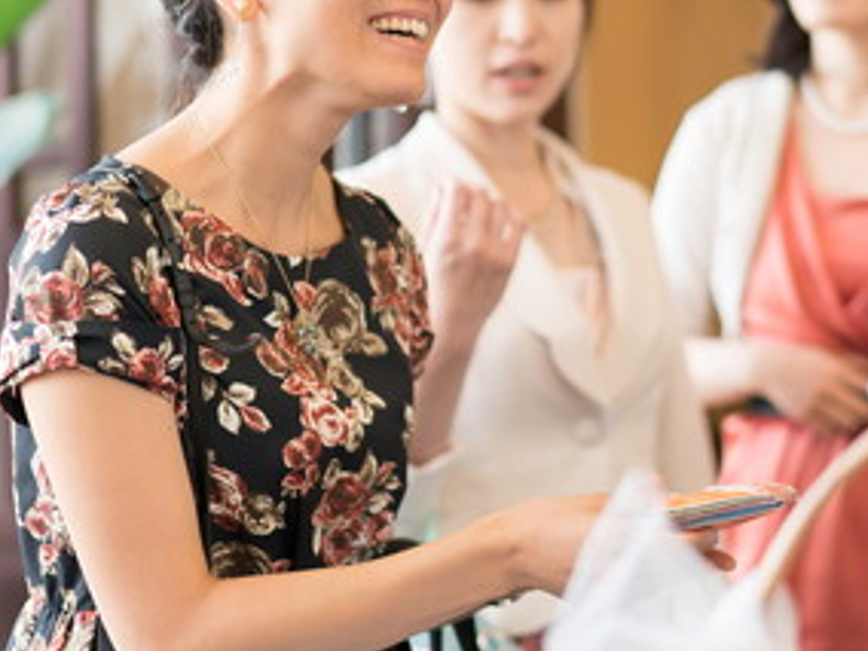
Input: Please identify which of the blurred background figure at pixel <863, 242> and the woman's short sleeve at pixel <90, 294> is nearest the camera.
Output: woman's short sleeve
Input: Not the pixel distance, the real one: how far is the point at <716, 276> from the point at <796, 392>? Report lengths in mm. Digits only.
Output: 251
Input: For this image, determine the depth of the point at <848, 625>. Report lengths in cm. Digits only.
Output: 364
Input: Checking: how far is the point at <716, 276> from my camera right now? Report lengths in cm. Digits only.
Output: 384
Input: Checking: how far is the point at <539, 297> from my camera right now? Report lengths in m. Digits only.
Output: 3.42
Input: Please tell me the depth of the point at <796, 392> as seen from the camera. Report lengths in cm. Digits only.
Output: 364
